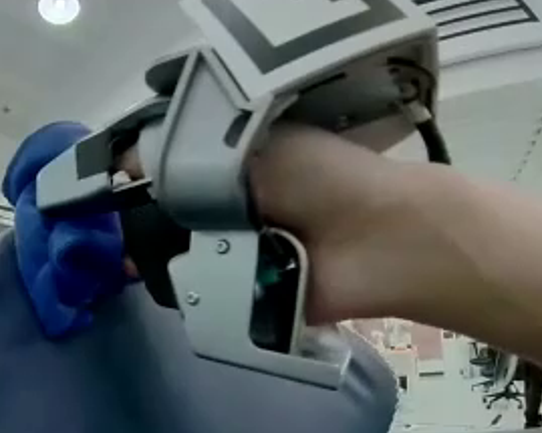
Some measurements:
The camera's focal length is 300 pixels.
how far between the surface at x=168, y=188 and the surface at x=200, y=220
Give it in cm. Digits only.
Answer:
1.9
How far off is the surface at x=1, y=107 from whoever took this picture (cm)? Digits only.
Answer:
481.8
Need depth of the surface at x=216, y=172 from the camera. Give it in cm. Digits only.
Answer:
12.3
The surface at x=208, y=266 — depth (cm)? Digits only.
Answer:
12.5
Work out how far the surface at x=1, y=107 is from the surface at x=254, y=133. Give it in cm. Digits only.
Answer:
739.4
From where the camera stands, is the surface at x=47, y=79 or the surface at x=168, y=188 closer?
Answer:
surface at x=168, y=188
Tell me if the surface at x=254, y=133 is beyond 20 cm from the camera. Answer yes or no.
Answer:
no
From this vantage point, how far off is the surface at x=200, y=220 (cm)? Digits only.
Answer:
12.4
